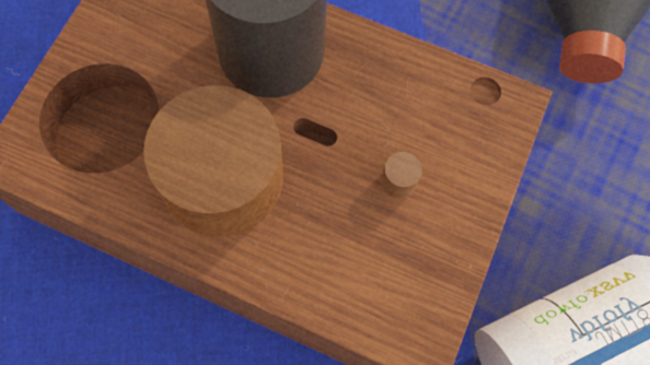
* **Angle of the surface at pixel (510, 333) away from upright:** 43°
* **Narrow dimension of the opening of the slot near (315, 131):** 8 millimeters
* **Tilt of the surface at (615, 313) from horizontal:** 18°
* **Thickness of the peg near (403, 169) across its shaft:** 15 millimeters
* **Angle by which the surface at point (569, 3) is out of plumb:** 26°
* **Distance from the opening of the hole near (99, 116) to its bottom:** 24 millimeters
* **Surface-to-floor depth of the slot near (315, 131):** 12 millimeters
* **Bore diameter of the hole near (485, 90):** 14 millimeters
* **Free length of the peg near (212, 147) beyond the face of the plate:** 35 millimeters
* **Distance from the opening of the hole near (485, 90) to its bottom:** 3 millimeters
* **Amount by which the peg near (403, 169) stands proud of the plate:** 16 millimeters
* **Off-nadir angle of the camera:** 18°
